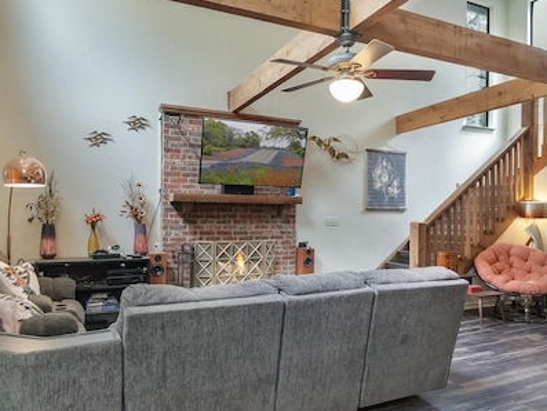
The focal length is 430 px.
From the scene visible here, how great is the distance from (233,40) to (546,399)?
17.7 ft

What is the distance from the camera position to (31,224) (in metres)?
5.08

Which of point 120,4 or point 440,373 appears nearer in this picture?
point 440,373

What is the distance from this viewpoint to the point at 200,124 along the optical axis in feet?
18.8

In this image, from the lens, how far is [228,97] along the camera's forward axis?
19.7 ft

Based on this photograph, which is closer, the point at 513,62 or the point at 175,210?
the point at 513,62

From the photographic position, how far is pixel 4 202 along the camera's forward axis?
4966 millimetres

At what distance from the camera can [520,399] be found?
3245 millimetres

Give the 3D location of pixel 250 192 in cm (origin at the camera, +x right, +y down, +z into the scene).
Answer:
(-32, -17, 585)

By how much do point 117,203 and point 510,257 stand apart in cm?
558

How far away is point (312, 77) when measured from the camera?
6.51 m

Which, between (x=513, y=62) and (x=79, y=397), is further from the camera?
(x=513, y=62)

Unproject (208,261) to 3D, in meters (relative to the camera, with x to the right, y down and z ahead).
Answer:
(-0.86, 0.75, 5.73)

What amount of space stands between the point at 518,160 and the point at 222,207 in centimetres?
478

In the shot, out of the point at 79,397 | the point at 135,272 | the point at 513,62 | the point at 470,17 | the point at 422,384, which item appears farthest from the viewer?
the point at 470,17

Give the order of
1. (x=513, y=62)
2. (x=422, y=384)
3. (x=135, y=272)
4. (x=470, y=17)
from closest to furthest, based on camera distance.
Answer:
(x=422, y=384)
(x=513, y=62)
(x=135, y=272)
(x=470, y=17)

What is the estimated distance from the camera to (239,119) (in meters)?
5.83

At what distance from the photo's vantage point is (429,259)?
6.21 m

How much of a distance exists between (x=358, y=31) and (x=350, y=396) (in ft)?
8.72

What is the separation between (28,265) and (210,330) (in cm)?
268

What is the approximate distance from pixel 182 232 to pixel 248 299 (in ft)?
11.0

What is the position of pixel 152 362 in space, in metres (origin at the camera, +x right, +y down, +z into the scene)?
(-0.63, 0.82, 2.24)

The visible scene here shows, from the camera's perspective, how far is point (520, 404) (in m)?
3.15
